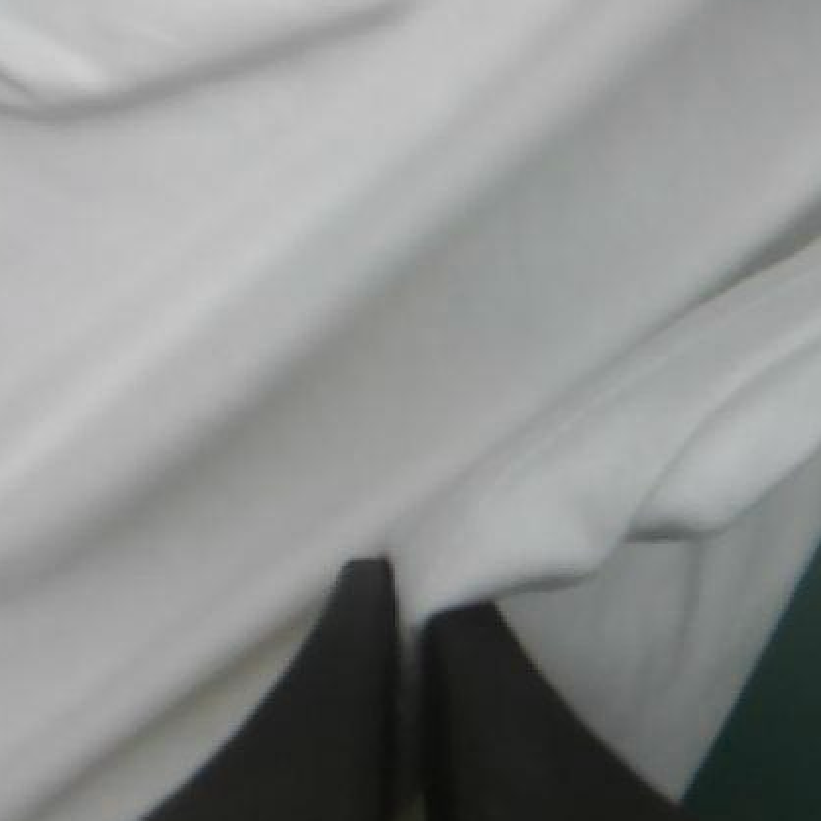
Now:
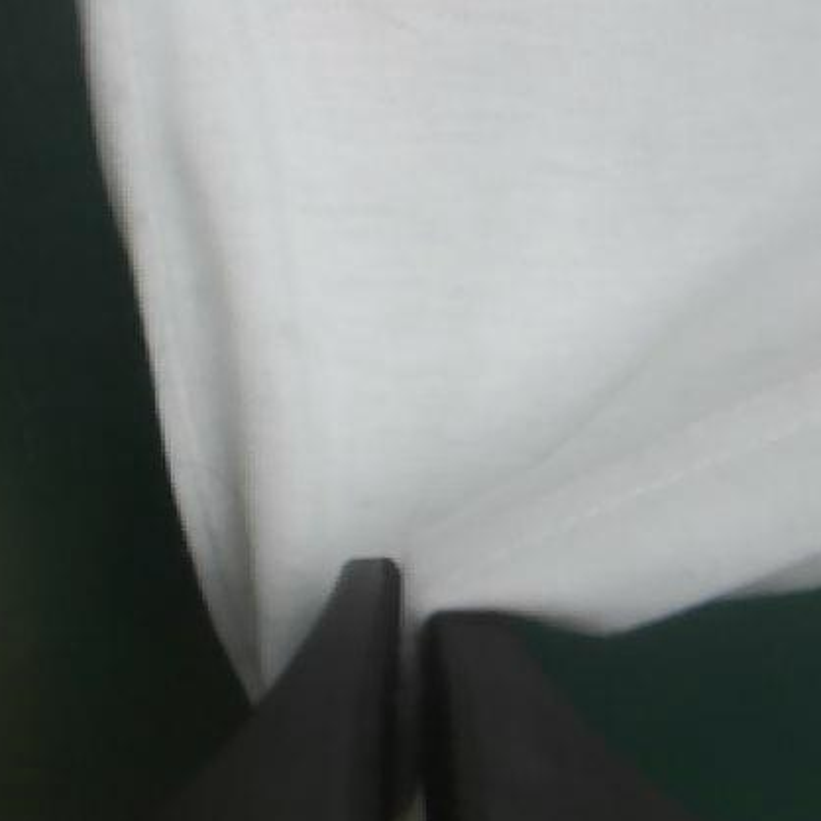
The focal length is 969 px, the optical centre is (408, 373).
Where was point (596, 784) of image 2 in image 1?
on the gripper
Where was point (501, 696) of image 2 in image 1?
on the gripper
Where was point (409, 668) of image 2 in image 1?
on the gripper
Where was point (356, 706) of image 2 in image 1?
on the gripper
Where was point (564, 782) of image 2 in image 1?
on the gripper
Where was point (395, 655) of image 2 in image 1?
on the gripper
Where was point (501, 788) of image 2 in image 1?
on the gripper
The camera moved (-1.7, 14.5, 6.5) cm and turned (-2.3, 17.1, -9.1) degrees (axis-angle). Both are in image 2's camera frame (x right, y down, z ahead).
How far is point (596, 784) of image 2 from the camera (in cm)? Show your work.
Same point in image 1: it moves with the camera, so can't triangulate
Depth by eye: about 7.1 cm
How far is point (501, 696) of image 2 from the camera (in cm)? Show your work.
Same point in image 1: it moves with the camera, so can't triangulate
Depth by eye: about 8.5 cm
